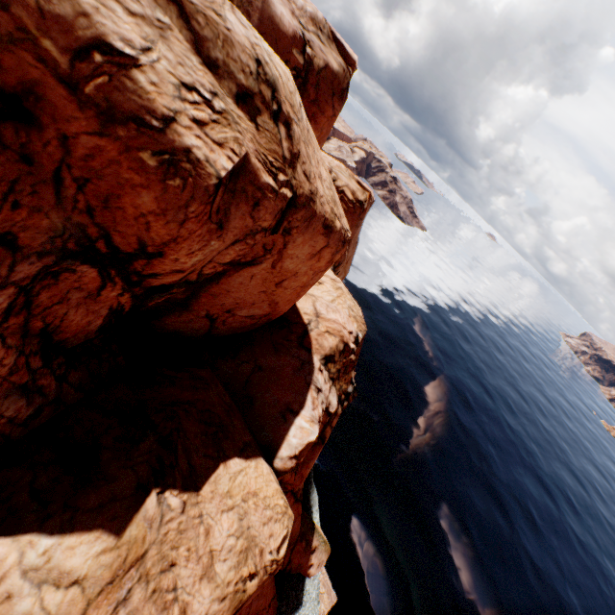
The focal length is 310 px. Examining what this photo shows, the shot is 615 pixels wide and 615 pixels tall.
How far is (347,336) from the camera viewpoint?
2248cm

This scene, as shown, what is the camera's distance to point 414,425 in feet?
154

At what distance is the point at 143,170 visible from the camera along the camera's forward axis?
6957 millimetres

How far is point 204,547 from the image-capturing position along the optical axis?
10.1 meters

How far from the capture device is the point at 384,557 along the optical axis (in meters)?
30.7

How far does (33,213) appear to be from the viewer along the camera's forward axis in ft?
21.2

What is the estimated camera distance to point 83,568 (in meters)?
7.05

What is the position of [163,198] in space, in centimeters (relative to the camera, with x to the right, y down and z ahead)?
(-343, -260, 733)

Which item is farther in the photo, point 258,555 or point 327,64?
point 327,64

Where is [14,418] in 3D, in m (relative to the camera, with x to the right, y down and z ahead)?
(-7.30, 2.77, 7.68)

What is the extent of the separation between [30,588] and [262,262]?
11679 mm

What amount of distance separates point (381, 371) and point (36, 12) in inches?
2007

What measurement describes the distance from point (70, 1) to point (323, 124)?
1495 cm

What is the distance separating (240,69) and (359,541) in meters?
37.5

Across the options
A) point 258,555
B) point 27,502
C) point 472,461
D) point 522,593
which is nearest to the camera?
point 27,502

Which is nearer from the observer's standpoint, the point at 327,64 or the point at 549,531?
the point at 327,64

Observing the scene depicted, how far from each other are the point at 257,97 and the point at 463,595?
48360mm

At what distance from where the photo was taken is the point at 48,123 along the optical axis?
6312 millimetres

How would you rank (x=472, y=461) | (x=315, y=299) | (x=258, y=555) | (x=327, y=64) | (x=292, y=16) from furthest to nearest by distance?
(x=472, y=461) > (x=315, y=299) > (x=327, y=64) > (x=292, y=16) > (x=258, y=555)

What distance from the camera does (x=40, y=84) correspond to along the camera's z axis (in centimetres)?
596

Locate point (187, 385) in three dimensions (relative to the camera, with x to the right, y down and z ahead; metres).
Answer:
(-4.85, 3.17, 12.46)

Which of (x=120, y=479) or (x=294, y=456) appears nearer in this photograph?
(x=120, y=479)

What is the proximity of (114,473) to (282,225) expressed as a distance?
994 centimetres
